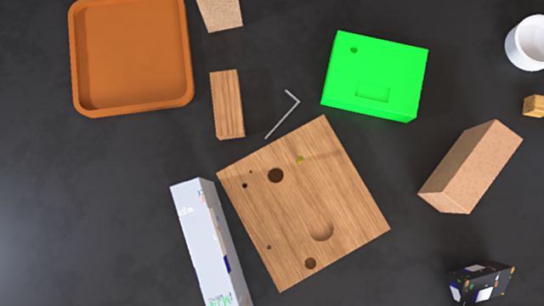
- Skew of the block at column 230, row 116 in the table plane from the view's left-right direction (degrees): 83
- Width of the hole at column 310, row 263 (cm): 1.6
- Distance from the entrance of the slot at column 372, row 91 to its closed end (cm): 0.3
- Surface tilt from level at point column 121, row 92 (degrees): 0
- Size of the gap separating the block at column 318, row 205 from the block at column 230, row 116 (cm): 3.1
